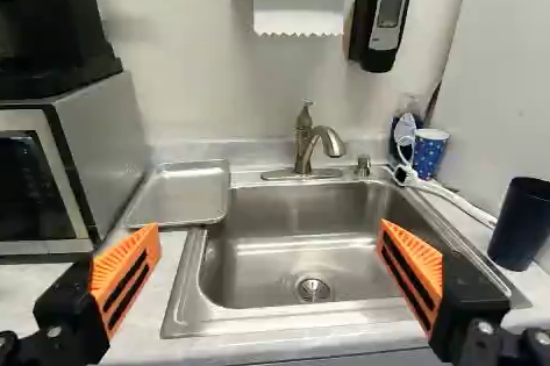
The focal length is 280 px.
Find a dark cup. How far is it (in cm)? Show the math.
Position in the image: (526, 227)
Edge pixels: (502, 266), (544, 182)
Apparent size = √((544 - 502)² + (266 - 182)²) = 94 px
True size ≈ 18.0 cm
Depth = focal length · true size / apparent size = 280 · 18.0 / 94 = 53.6 cm
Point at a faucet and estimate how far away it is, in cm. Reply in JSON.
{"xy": [311, 142], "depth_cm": 76.2}
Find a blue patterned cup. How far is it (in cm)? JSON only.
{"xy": [430, 157], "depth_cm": 80.3}
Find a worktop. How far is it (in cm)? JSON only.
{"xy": [361, 343], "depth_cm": 43.0}
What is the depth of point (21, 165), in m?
0.46
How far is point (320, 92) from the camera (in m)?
0.88
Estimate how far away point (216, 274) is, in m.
0.60
